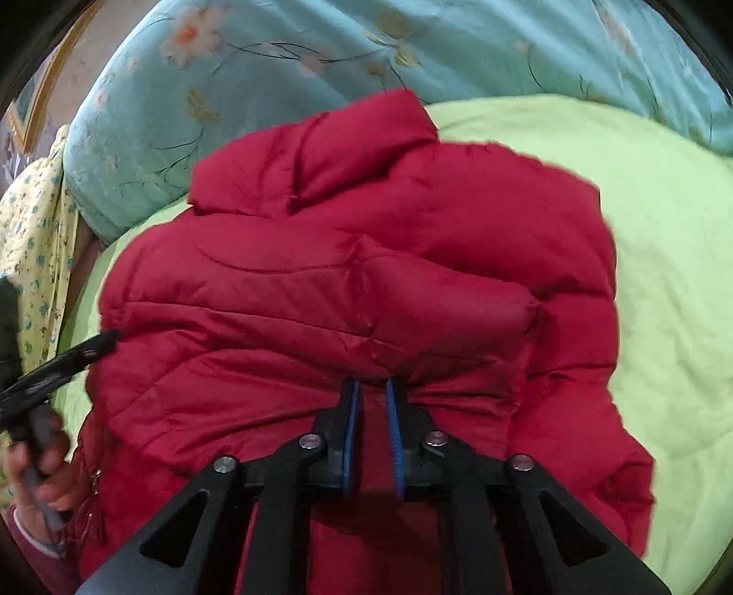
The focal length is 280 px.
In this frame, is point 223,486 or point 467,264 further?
point 467,264

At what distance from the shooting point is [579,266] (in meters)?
0.096

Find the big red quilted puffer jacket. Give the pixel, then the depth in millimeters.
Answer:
(348,284), 115 millimeters

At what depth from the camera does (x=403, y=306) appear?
103mm

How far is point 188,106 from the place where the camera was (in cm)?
24.1

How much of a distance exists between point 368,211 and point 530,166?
4.06 inches

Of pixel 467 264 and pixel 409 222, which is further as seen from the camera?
pixel 409 222

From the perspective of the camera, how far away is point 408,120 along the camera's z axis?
0.190m

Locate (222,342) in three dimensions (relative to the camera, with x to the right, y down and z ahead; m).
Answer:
(-0.072, 0.014, 0.122)

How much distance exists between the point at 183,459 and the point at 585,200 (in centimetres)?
23.8

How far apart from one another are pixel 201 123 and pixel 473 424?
1.443 ft

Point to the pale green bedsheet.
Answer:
[664,256]

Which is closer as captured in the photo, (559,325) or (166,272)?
(559,325)

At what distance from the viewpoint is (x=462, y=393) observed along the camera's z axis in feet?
0.319

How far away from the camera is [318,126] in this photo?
20.8cm

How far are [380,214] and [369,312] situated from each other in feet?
0.231

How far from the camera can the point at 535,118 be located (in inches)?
7.84

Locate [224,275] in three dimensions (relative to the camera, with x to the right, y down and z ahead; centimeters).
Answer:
(-7.3, -1.9, 12.5)

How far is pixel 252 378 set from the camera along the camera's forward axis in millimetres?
117
